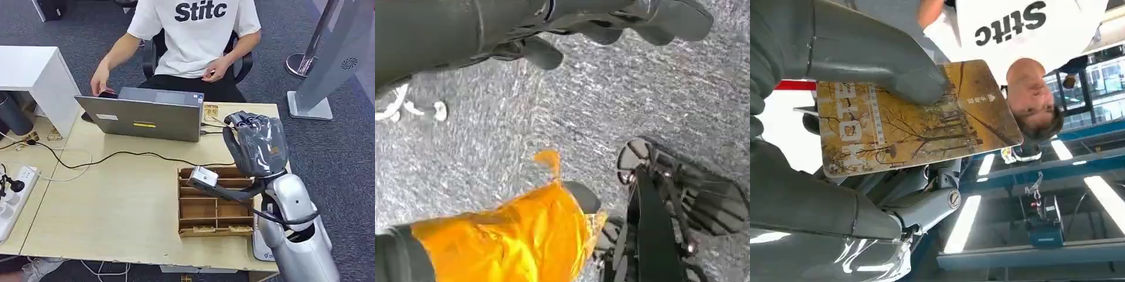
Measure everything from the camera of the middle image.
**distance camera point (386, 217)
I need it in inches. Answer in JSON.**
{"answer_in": 49.2}

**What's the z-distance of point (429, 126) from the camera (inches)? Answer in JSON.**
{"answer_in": 40.8}

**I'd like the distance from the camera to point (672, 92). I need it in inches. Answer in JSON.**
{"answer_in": 24.8}

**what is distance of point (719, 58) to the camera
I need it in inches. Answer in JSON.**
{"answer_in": 22.6}

